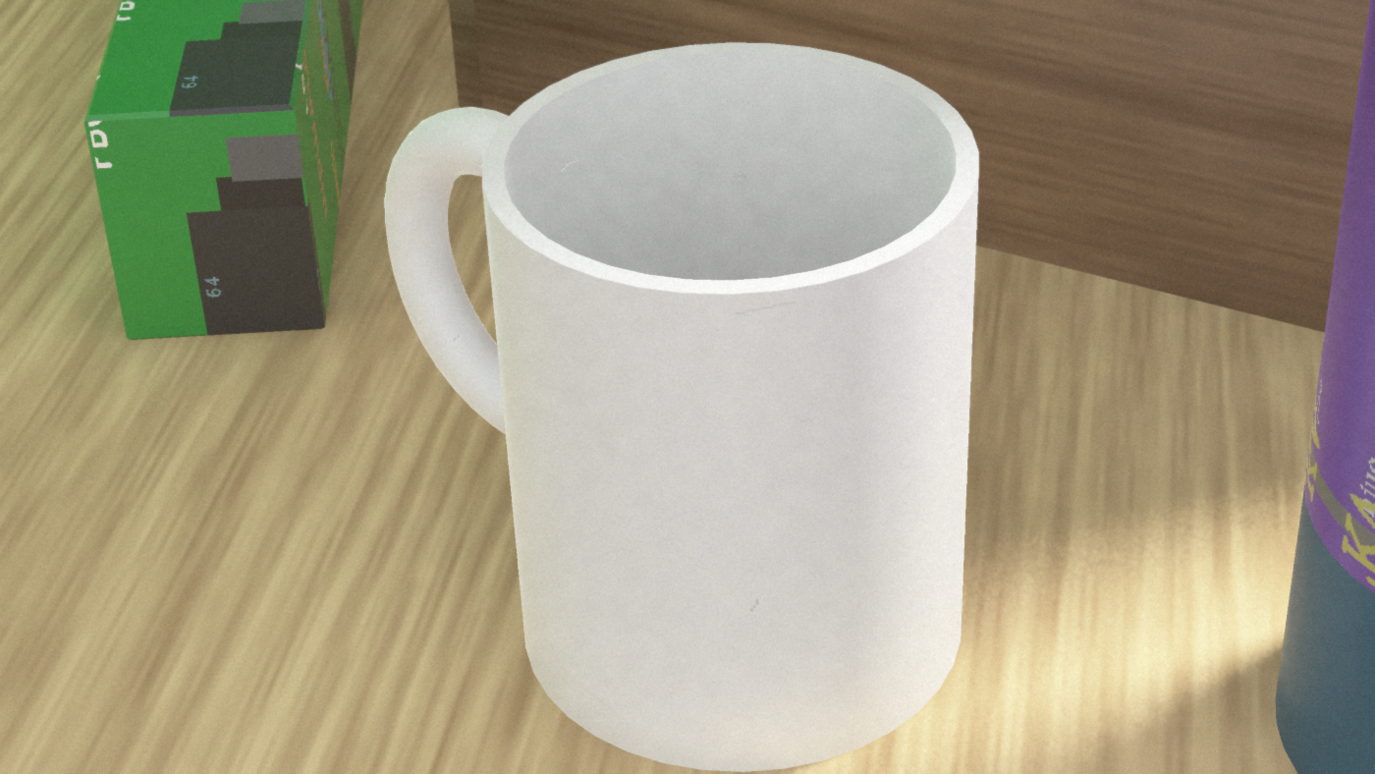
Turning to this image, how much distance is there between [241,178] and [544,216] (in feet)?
0.310

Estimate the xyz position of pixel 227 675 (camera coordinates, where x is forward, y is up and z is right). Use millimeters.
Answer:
(376, -43, -69)

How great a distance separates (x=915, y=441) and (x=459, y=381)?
91 millimetres

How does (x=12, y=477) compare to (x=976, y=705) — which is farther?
(x=12, y=477)

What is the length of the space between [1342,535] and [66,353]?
9.22 inches

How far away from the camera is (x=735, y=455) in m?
0.323

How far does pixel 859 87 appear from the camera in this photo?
0.357 meters

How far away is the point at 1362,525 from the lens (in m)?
0.319

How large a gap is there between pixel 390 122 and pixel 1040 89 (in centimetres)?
14.3

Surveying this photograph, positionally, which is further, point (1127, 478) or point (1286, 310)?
point (1286, 310)

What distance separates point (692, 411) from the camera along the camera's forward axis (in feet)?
1.048

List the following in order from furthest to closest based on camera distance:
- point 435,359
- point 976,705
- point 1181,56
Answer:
point 1181,56 > point 435,359 > point 976,705

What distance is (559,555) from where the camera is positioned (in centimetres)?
34.7

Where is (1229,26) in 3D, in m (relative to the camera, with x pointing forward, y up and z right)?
(0.418, 0.060, 0.091)

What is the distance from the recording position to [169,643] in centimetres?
38.2

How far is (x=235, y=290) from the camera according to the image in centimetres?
44.6

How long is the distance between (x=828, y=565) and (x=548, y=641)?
0.049 m

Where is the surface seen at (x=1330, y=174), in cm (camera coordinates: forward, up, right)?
(42.4, 3.6, 10.9)

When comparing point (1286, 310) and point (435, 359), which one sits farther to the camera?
point (1286, 310)

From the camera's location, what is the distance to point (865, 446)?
328mm

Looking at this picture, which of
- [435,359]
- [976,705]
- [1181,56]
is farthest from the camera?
[1181,56]

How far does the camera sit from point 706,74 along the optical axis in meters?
0.363

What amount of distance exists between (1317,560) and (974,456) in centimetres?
9.0
